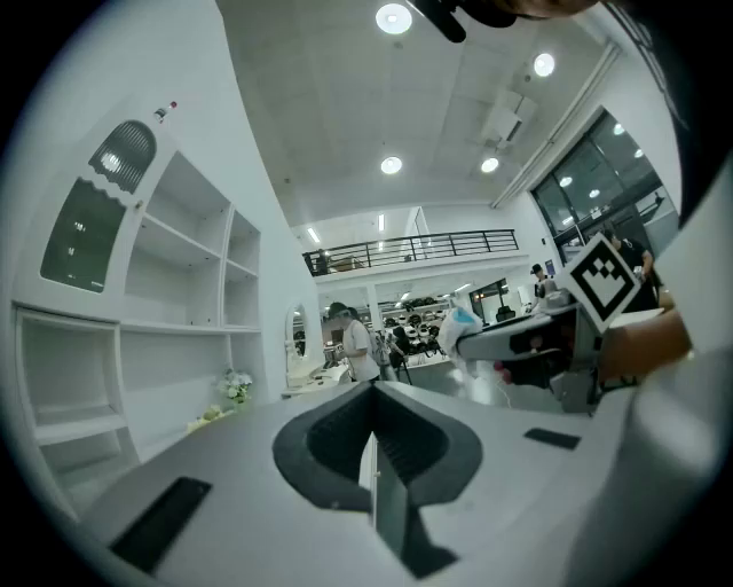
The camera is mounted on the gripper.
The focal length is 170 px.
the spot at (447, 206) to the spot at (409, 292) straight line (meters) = 3.35
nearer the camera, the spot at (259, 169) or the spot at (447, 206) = spot at (259, 169)
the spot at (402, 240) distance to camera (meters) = 5.02
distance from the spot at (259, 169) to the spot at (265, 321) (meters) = 1.42
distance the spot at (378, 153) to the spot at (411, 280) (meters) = 3.54
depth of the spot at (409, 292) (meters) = 5.12
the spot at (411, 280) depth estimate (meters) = 4.69
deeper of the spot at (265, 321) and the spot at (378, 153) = spot at (378, 153)
